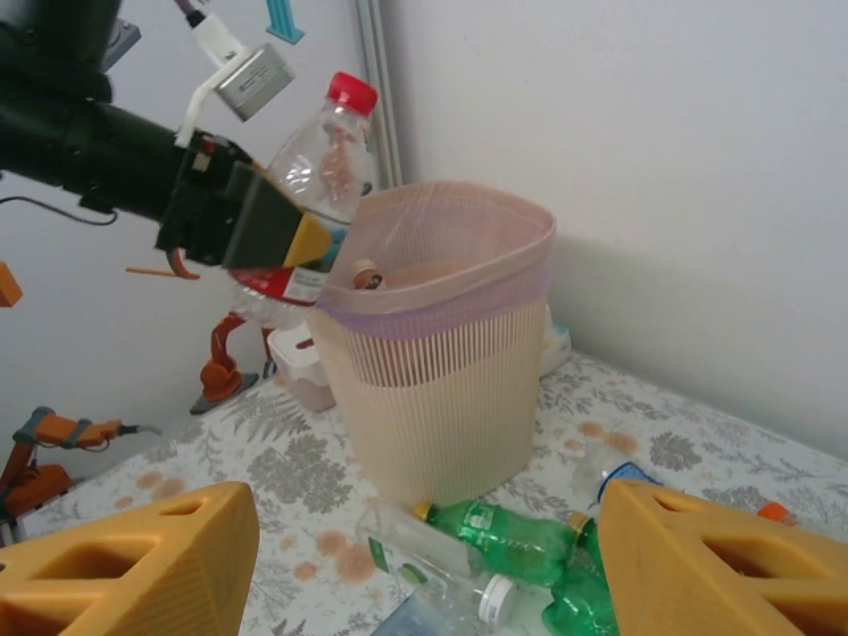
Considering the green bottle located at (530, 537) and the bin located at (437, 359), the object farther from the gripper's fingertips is the green bottle.
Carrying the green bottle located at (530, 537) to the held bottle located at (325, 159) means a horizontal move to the left in the frame.
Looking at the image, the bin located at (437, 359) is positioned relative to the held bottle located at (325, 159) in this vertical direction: down.
